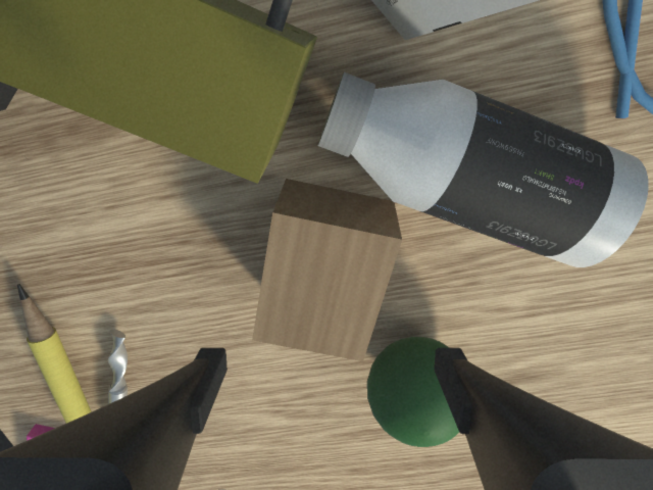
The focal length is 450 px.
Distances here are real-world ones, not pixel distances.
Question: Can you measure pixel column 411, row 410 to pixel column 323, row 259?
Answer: 8.8 cm.

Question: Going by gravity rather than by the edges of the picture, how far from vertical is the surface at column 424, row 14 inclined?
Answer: 10 degrees.

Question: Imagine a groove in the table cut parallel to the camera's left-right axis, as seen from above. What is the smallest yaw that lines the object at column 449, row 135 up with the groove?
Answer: 20 degrees.

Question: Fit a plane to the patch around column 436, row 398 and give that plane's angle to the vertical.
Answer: 53 degrees.

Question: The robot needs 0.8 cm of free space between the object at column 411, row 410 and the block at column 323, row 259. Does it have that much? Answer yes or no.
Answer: Yes.

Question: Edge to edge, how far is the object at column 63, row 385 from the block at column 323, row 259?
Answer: 13.0 cm.

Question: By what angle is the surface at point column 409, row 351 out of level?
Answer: 89 degrees.

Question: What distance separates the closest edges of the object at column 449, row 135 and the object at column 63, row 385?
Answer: 18.9 cm.

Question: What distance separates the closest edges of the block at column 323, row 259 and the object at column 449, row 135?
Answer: 1.0 cm.

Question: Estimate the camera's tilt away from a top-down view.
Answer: 28 degrees.

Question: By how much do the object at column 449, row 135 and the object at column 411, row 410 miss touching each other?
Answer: 6.8 cm.

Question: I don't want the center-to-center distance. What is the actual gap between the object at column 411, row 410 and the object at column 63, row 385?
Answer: 18.4 cm.

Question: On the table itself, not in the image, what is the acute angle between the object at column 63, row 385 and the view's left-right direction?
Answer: 86 degrees.

